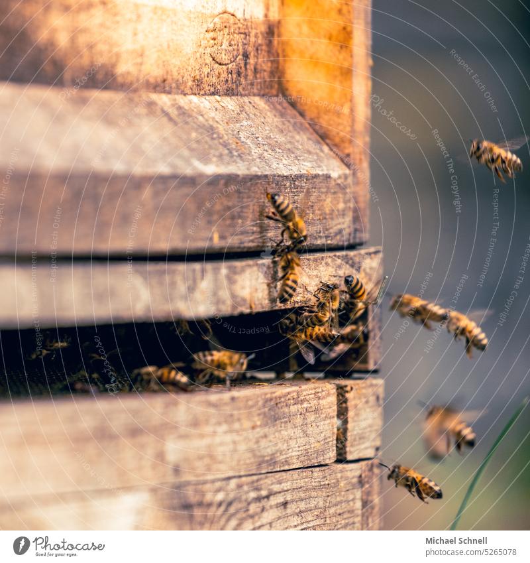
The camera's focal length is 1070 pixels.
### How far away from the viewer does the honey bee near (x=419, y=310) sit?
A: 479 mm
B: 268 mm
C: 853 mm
B

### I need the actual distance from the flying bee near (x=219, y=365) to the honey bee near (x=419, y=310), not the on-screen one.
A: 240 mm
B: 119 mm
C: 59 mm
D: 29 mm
C

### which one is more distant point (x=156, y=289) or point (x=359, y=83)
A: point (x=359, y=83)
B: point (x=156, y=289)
A

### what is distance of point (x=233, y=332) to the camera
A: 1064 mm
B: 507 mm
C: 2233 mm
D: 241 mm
D

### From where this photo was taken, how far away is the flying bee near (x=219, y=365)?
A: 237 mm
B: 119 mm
A

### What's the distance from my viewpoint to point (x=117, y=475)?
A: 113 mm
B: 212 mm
B

